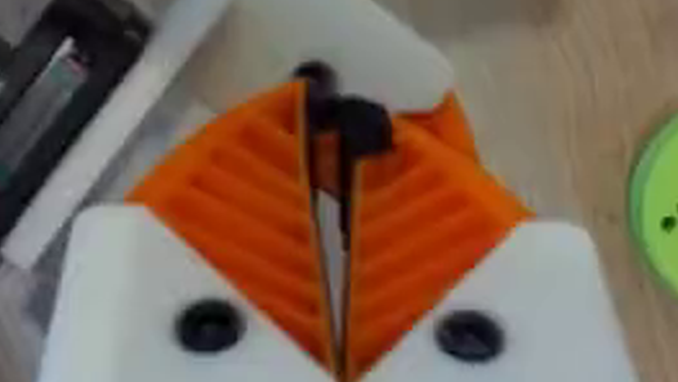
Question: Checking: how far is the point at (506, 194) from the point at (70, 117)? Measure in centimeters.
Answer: approx. 8.5 centimeters

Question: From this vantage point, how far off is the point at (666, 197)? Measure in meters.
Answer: approx. 0.379 meters

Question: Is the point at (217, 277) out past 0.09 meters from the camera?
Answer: yes

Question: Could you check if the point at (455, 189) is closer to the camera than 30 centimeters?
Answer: yes

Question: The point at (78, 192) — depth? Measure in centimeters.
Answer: approx. 18.8 centimeters

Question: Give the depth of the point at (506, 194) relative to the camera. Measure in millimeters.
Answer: approx. 172 millimeters

